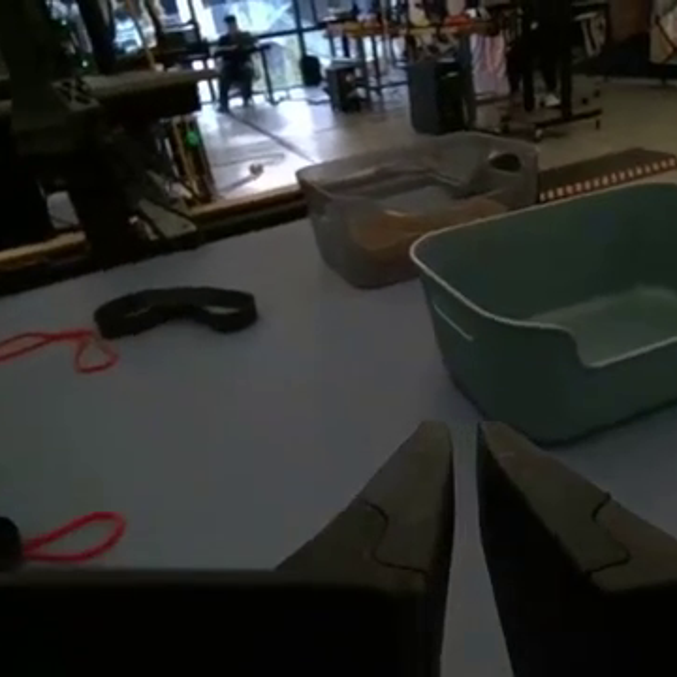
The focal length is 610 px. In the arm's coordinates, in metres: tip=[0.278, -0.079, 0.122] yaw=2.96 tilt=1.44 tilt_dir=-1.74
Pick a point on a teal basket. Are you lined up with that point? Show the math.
Teal basket: at (630, 311)
Going straight down, the gripper lands: below the image
Offset right in the image ≈ 0.124 m
Offset up in the image ≈ 0.294 m
Image right, in the arm's axes = (cos(yaw), sin(yaw)) = (cos(2.96), sin(2.96)) = (-0.984, 0.181)
Image up, in the arm's axes = (-sin(yaw), cos(yaw)) = (-0.181, -0.984)
Move = offset right × image right + offset up × image up = 0.124 × (-0.984, 0.181) + 0.294 × (-0.181, -0.984) = (-0.175, -0.267) m
Goal = tip + move = (0.278, -0.079) + (-0.175, -0.267) = (0.103, -0.346) m
Length of the move = √((-0.175)² + (-0.267)²) = 0.319 m
Lined up (within 0.02 m)? 0.319 ≥ 0.02, so no
